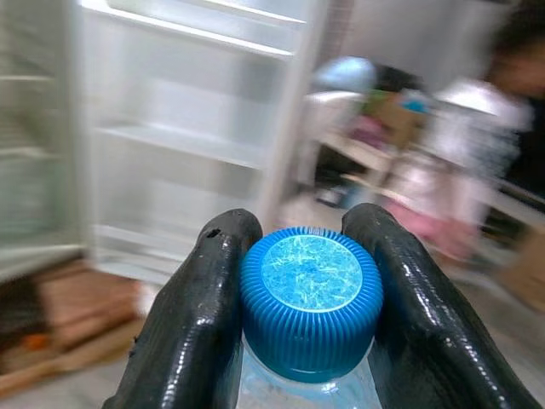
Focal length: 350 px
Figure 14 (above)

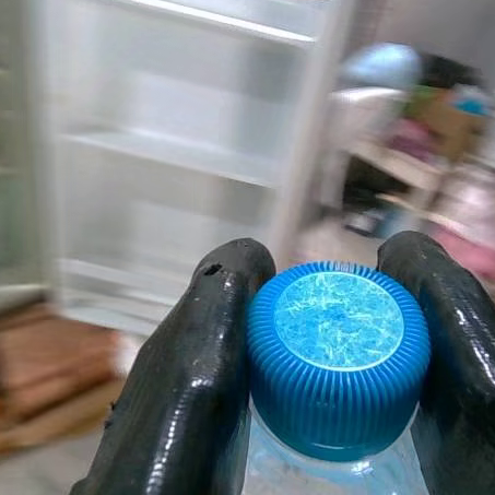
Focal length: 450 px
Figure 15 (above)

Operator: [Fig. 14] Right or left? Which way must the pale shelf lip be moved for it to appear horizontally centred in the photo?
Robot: right
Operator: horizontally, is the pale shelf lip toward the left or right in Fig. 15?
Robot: left
